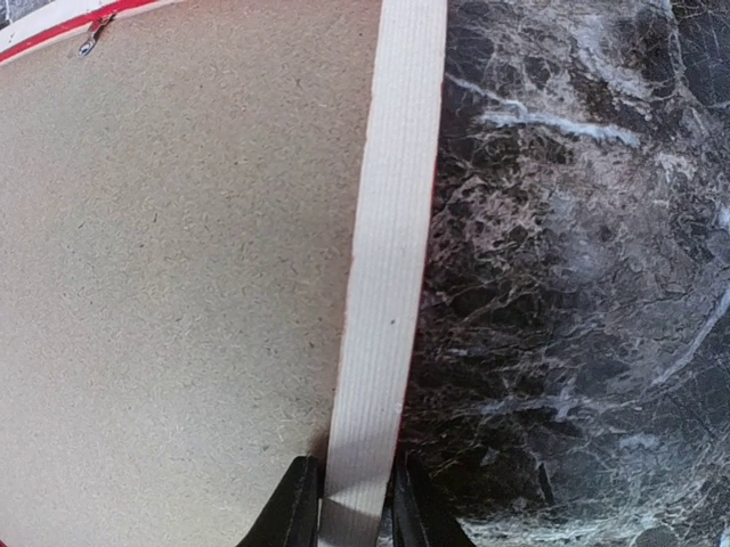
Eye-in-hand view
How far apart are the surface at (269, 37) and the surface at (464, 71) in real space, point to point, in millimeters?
about 61 mm
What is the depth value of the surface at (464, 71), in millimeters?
about 95 mm
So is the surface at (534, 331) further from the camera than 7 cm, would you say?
yes
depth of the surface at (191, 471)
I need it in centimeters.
about 11.1 cm
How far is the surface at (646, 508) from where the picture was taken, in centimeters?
about 8.7 cm
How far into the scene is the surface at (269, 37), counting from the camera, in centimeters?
about 10.5 cm
